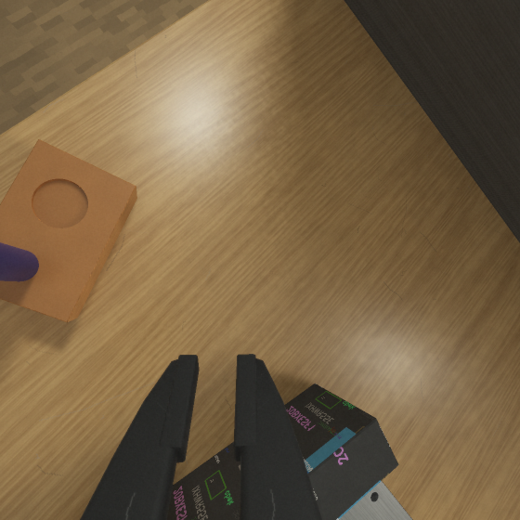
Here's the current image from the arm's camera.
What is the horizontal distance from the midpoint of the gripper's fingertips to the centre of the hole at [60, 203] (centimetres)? 11
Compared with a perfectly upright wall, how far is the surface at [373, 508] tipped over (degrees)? 90
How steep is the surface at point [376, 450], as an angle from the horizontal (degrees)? 0
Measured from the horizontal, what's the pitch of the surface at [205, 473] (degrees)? 90
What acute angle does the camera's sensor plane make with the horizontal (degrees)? 19
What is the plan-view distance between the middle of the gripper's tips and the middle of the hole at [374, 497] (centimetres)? 18
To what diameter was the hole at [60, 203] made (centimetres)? 3
